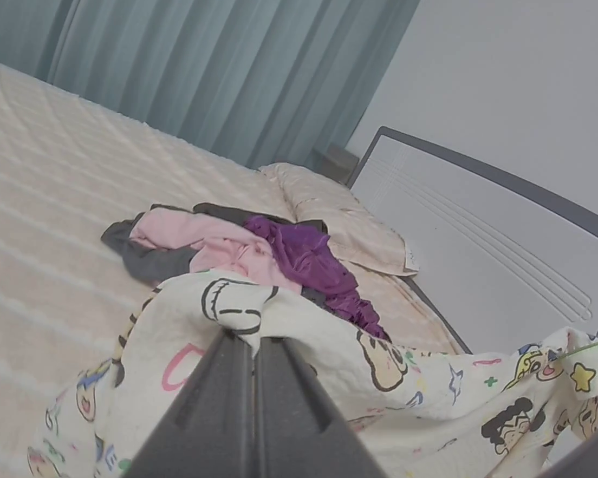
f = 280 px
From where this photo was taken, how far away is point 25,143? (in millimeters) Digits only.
431
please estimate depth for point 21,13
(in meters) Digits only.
0.705
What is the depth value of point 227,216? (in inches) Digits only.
23.4
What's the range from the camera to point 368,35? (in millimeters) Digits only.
1335
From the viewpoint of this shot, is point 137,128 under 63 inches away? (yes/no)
Yes
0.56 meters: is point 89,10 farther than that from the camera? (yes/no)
Yes
